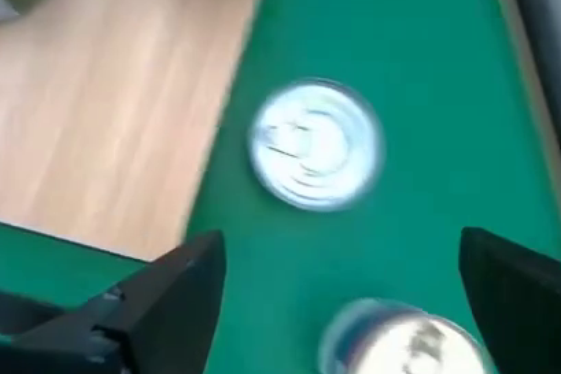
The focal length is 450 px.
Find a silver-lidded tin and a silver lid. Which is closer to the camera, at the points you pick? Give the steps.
Silver-lidded tin: at (401, 363), depth ≈ 24.9 cm
Silver lid: at (316, 134), depth ≈ 29.1 cm
Depths: 24.9 < 29.1
Closer to the camera: silver-lidded tin
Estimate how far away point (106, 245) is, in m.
0.246
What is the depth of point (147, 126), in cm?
25.7
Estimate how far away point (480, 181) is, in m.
0.347
